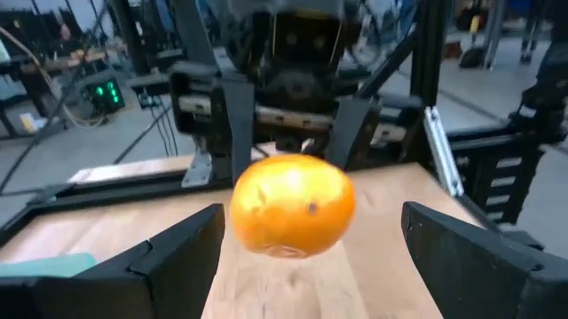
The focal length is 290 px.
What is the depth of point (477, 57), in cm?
407.4
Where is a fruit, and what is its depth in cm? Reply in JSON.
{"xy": [293, 199], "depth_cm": 11.5}
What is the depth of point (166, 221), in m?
0.48
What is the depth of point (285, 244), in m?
0.12
